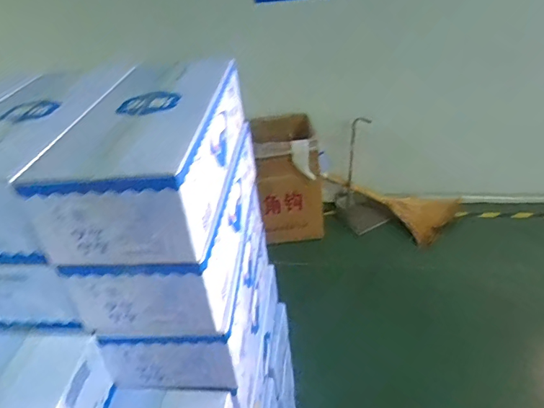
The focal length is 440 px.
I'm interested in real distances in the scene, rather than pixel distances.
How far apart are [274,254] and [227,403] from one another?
78.31 inches

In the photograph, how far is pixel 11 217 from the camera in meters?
0.492

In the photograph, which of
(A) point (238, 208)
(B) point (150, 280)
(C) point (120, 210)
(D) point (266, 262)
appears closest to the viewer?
(C) point (120, 210)

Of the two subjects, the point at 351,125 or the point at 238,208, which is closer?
the point at 238,208

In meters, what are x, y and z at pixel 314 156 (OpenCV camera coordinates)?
(0.223, -0.252, 2.331)

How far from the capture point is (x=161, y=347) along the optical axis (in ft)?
1.982

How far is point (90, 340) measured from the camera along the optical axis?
592 millimetres

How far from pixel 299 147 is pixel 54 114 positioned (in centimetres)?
162.0

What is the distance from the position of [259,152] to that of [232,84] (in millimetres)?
1561

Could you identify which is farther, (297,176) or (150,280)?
(297,176)

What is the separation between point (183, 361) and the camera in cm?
61.7

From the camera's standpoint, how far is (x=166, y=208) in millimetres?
471

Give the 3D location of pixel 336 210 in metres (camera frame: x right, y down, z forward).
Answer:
(0.370, 0.035, 2.570)

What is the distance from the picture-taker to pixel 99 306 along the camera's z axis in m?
0.566

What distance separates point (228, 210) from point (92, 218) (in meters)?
0.222

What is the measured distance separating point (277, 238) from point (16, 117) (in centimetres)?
204.6

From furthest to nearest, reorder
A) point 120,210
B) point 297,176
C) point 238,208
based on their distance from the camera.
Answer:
point 297,176, point 238,208, point 120,210

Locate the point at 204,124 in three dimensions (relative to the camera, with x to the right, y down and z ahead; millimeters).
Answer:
(-87, -103, 571)

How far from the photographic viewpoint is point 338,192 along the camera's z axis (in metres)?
2.771

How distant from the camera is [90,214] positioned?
1.576 ft

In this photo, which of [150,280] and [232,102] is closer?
[150,280]

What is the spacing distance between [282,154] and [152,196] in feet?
5.948

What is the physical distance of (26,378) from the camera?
52.8 centimetres
